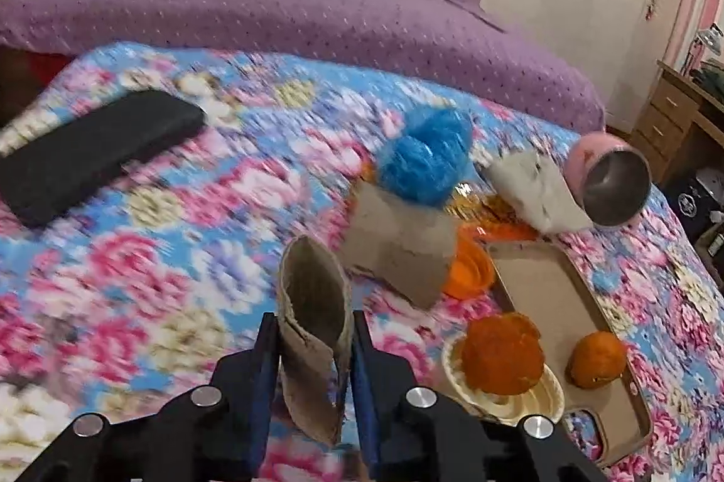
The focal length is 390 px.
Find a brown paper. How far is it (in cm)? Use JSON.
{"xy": [397, 241], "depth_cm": 17.7}
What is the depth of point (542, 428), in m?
0.061
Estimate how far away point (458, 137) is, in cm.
20.9
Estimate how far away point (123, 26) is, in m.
0.820
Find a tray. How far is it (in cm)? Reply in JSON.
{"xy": [540, 284], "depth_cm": 20.6}
